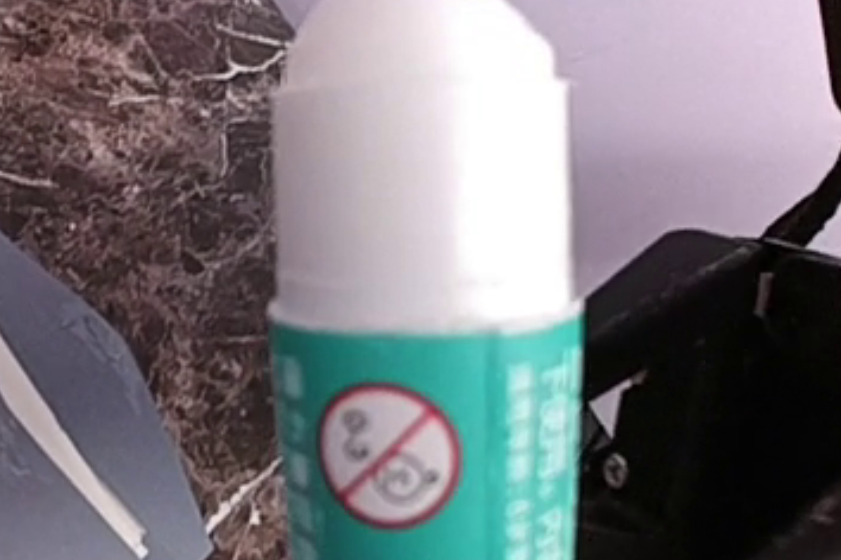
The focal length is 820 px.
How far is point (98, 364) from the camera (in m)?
0.372
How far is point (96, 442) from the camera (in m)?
0.349
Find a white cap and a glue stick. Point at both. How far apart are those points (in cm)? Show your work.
White cap: pixel (421, 100), depth ≈ 4.9 cm
Glue stick: pixel (426, 312), depth ≈ 5.1 cm
Gap across the image ≈ 1.3 cm
Depth gap = 5.1 − 4.9 = 0.2 cm
Distance = √(gap across the image² + depth gap²) = √(1.3² + 0.2²) = 1.3 cm
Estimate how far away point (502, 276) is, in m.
0.052
